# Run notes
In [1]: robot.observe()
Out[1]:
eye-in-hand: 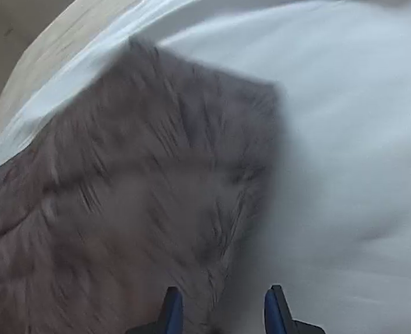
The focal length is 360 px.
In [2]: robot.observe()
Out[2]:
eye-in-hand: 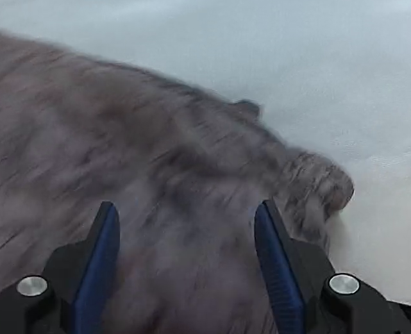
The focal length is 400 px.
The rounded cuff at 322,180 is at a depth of 172 millimeters.
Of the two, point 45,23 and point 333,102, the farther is point 45,23.
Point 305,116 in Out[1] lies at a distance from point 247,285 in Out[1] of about 121 millimeters.
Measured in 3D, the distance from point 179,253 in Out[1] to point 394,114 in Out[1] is 154 millimeters.
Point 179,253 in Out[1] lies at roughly 181 millimeters from the camera.
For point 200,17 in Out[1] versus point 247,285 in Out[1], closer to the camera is point 247,285 in Out[1].
